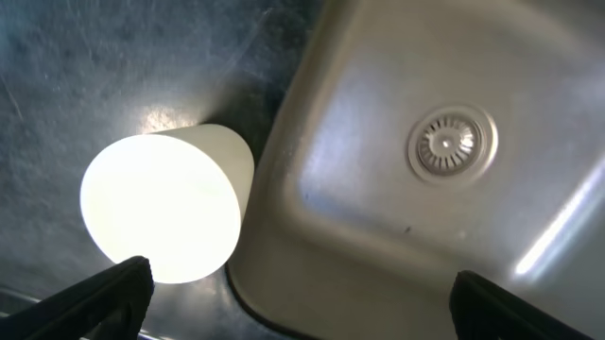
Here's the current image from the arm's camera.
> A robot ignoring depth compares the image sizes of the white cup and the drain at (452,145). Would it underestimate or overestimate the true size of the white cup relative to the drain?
overestimate
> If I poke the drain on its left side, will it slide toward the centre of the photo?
no
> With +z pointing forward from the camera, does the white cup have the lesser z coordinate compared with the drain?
yes
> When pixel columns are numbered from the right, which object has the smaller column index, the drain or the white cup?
the drain
